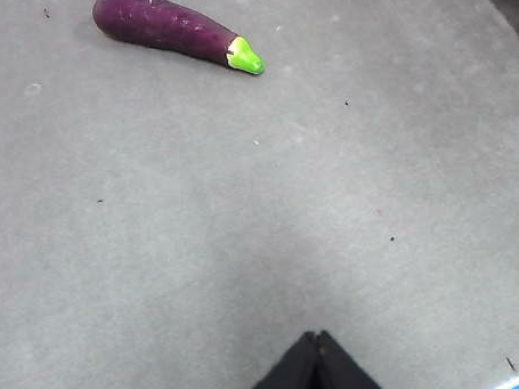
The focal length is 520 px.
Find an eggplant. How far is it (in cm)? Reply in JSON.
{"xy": [176, 27], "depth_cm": 44.8}
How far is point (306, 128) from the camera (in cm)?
42.8
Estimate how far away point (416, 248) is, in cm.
37.2
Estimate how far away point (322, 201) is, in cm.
39.5
